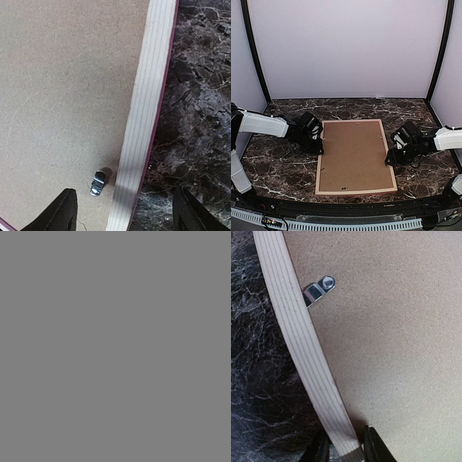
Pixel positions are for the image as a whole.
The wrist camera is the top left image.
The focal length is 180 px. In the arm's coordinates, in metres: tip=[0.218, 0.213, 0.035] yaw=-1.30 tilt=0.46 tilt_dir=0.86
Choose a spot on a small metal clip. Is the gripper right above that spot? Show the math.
Small metal clip: pixel (98, 183)
Going straight down, the gripper lands at: (131, 186)
Gap right in the picture ~ -0.022 m
Gap up in the picture ~ 0.000 m
Picture right, in the arm's axes = (cos(yaw), sin(yaw)) = (cos(-1.30), sin(-1.30)) = (0.267, -0.964)
Picture up, in the arm's axes = (-sin(yaw), cos(yaw)) = (0.964, 0.267)
Move = gap right * picture right + gap up * picture up = -0.022 * (0.267, -0.964) + 0.000 * (0.964, 0.267) = (-0.006, 0.021) m
Target = tip + move = (0.218, 0.213) + (-0.006, 0.021) = (0.212, 0.234) m
Distance to move = sqrt((-0.006)**2 + 0.021**2) = 0.022 m
Lined up (within 0.02 m)? 0.022 >= 0.02, so no
